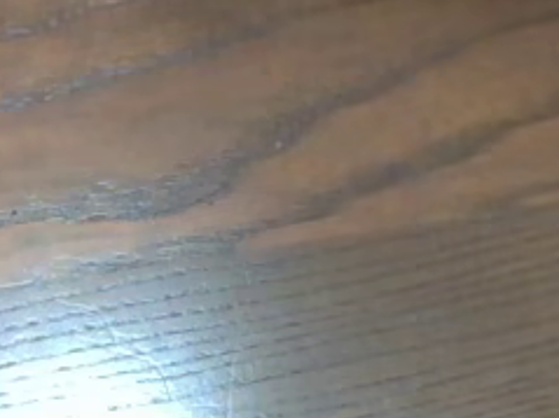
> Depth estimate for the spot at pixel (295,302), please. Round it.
21 centimeters
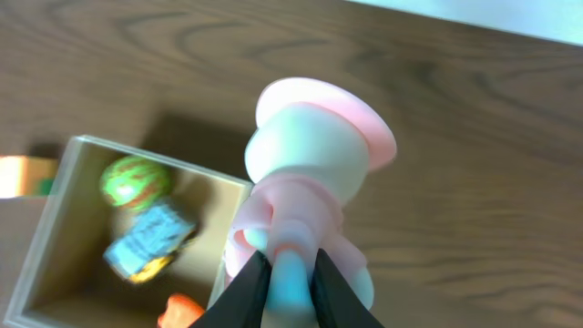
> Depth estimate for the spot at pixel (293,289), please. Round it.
8 centimeters
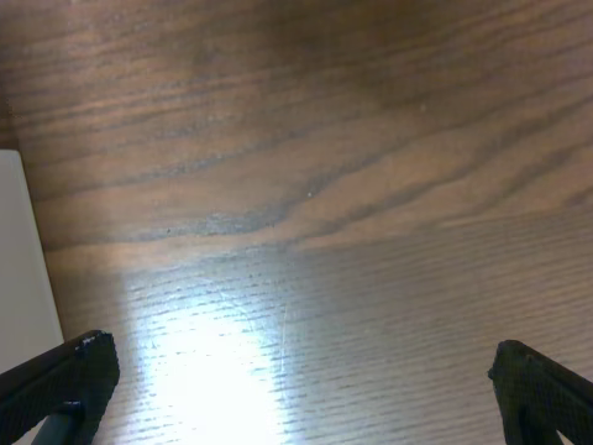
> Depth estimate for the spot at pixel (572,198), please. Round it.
20 centimeters
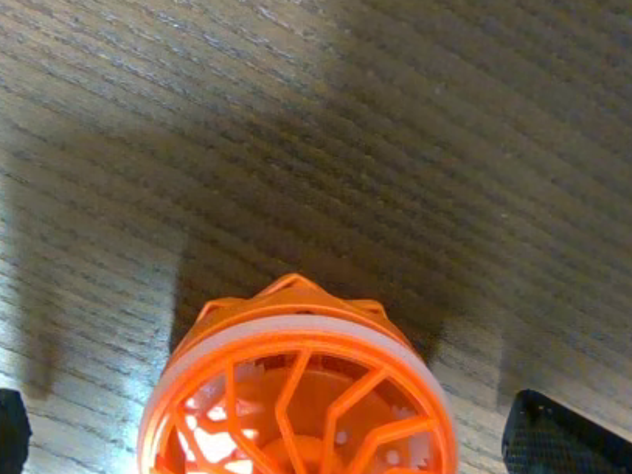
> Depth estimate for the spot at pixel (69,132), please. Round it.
8 centimeters
